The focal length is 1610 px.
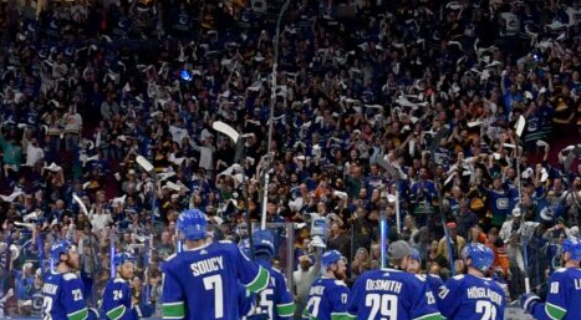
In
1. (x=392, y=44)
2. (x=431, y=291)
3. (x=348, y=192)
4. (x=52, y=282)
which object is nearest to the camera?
(x=431, y=291)

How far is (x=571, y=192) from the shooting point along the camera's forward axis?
74.1ft

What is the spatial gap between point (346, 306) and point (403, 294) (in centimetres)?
226

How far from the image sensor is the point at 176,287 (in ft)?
35.6

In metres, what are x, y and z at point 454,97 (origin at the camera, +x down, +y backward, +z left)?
(-1.18, -30.72, -3.11)

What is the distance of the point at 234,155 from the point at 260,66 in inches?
167

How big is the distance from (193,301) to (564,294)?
370 cm

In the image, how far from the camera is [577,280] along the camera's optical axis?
1324 centimetres

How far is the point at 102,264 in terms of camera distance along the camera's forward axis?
77.5 feet

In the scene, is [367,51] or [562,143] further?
[367,51]

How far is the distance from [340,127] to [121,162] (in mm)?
5361

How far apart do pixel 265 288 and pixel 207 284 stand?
237 cm

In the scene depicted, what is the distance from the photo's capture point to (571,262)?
13.4 metres

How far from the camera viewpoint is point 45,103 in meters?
37.6

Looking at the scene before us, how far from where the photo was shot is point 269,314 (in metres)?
14.1

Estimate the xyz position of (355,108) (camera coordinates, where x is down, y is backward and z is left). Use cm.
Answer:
(-102, -3248, -130)

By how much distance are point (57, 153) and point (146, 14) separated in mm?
6806

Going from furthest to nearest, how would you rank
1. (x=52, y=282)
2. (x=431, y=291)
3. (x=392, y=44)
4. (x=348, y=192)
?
(x=392, y=44)
(x=348, y=192)
(x=52, y=282)
(x=431, y=291)

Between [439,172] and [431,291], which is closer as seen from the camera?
[431,291]

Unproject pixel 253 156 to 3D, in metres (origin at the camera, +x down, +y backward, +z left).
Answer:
(-0.07, -32.37, 0.75)

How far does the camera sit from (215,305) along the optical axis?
10.9 metres

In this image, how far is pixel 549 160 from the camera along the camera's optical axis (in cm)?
2887

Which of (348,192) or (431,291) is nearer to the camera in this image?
(431,291)
